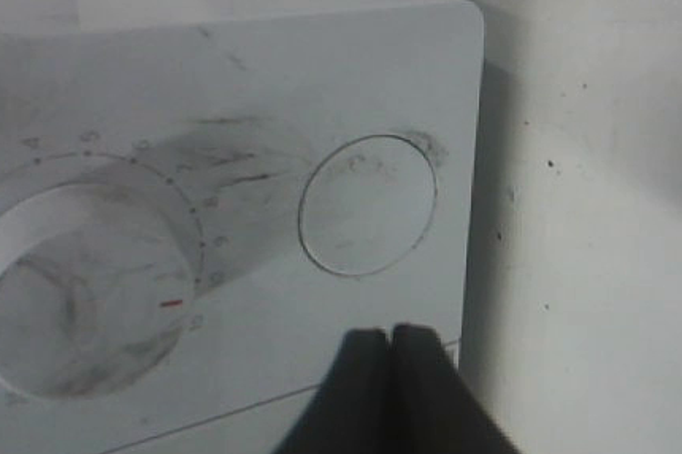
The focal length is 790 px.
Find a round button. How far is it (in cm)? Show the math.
Position in the image: (367, 203)
Edges: (305, 249), (430, 162)
Apparent span = sqrt((430 - 305)**2 + (249 - 162)**2) = 152 px
Physical span ~ 3.6 cm
Depth = focal length * physical span / apparent span = 790 * 3.6 / 152 = 18.7 cm
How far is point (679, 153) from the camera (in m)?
0.159
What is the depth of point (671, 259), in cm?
16.5
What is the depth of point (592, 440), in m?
0.198
